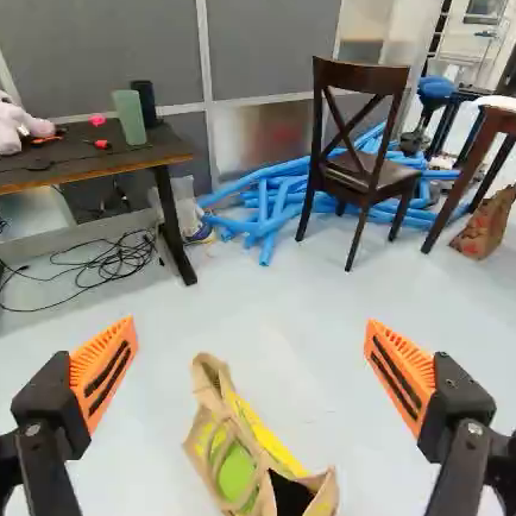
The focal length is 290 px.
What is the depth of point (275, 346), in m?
1.165
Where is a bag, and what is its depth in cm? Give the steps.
Pixel: (482, 234)
Edge pixels: (465, 255), (514, 193)
Apparent span = √((514 - 465)² + (255 - 193)²) = 79 px
Real span ≈ 45.5 cm
Depth = focal length · real span / apparent span = 290 · 45.5 / 79 = 167.0 cm
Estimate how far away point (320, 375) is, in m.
1.071
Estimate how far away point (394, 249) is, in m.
1.681
